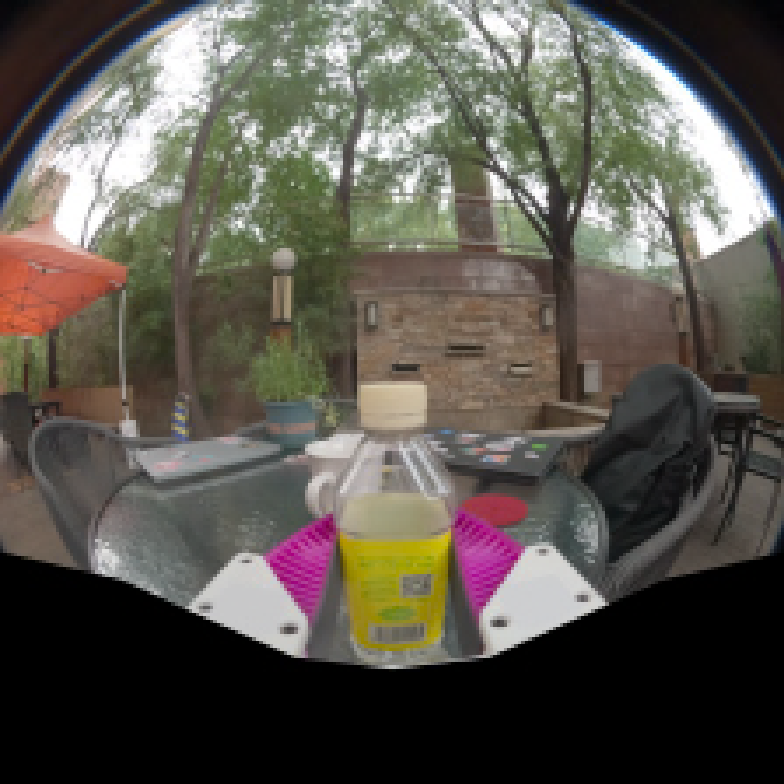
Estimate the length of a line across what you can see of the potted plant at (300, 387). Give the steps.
Physical size: about 17.8 cm
Opposite edges: (260, 402), (326, 378)
Size in pixels = sqrt((326 - 260)^2 + (402 - 378)^2) = 70 px
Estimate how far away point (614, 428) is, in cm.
50.9
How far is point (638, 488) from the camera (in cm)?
36.2
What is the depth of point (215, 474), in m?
0.480
